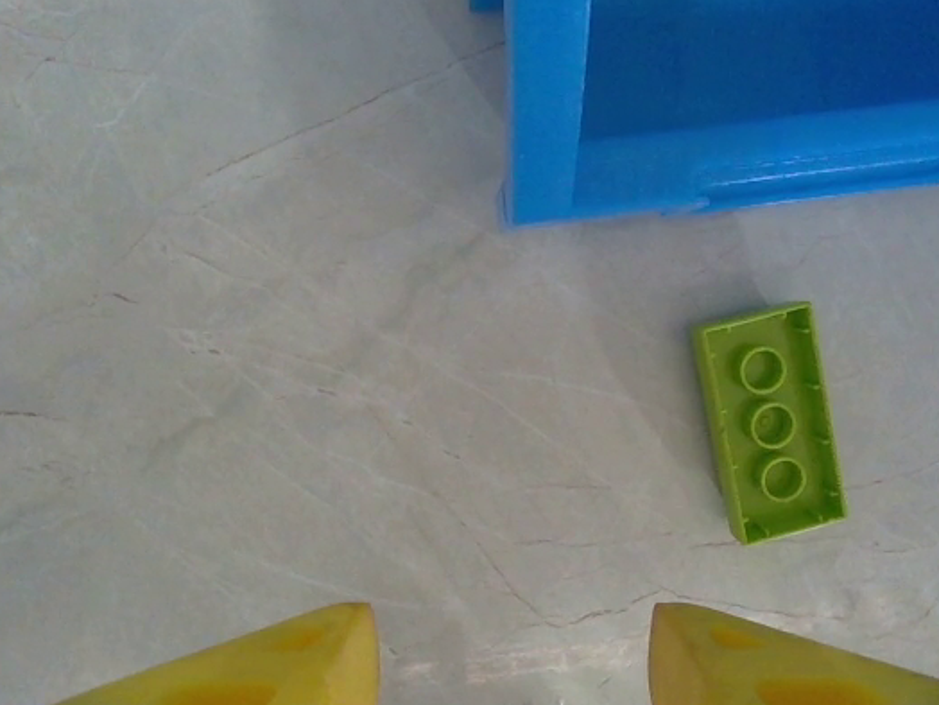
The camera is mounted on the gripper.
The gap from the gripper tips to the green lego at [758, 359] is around 0.130 m.
